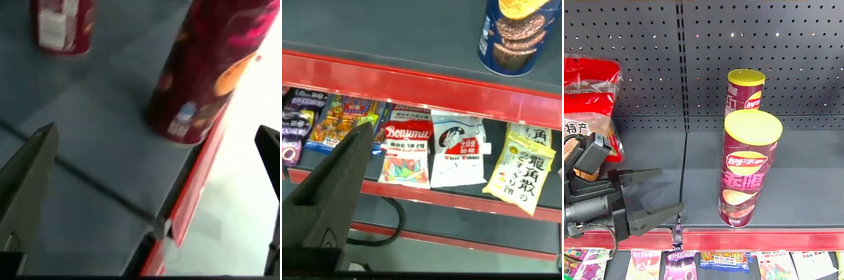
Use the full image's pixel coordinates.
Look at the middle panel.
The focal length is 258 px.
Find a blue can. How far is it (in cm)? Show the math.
Pixel: (519, 35)
Edges: (482, 27), (544, 39)
Apparent size = sqrt((544 - 482)**2 + (39 - 27)**2) = 63 px
True size ~ 5.7 cm
Depth = focal length * true size / apparent size = 258 * 5.7 / 63 = 23.3 cm
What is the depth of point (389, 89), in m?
0.28
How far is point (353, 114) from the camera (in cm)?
67.8
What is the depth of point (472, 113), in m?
0.29
